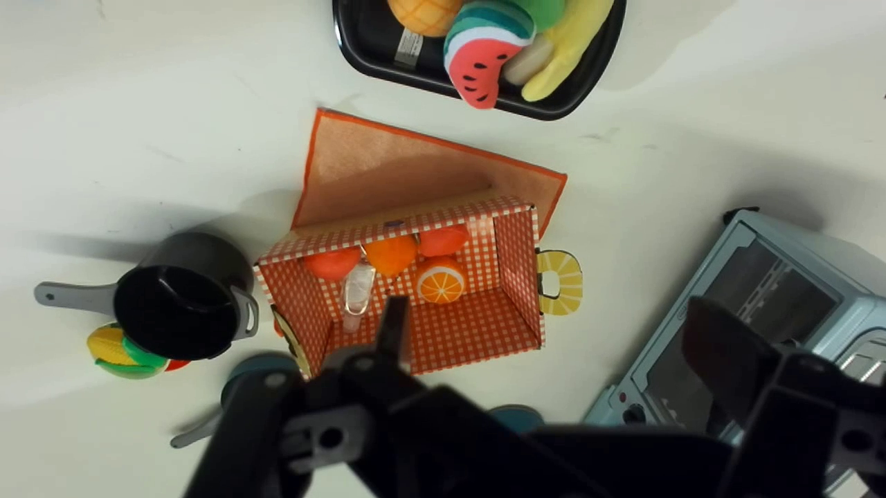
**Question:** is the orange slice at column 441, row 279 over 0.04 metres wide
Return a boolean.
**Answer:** True

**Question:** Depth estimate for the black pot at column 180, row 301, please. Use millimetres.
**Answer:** ~567 millimetres

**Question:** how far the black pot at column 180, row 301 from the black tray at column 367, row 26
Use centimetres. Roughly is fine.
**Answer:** ~36 centimetres

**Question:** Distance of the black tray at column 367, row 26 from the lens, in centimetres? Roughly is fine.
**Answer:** ~45 centimetres

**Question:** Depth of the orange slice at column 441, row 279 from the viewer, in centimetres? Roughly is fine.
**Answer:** ~55 centimetres

